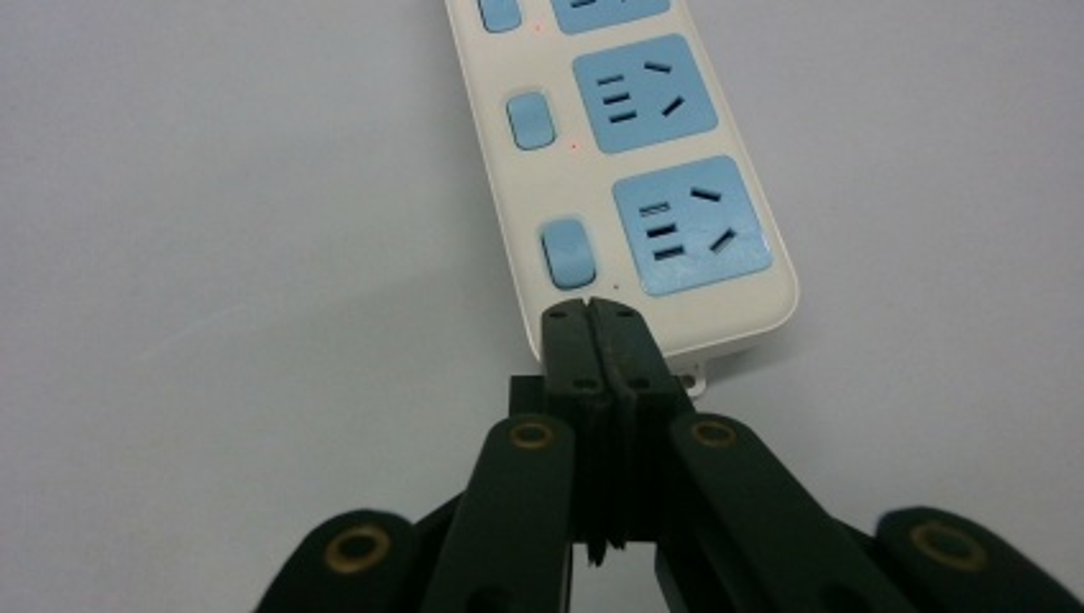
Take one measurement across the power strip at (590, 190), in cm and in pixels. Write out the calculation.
Real size ≈ 6.9 cm
Edge pixels: (499, 213), (747, 153)
Size in pixels = √((747 - 499)² + (213 - 153)²) = 255 px
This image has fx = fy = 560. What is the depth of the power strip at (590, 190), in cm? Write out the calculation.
Depth = focal length × real size / size in pixels = 560 × 6.9 / 255 = 15.2 cm
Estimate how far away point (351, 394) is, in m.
0.167
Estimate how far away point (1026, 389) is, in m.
0.158
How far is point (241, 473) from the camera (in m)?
0.162
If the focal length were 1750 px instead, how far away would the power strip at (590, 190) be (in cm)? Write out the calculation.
Depth = focal length × real size / size in pixels = 1750 × 6.9 / 255 = 47.4 cm
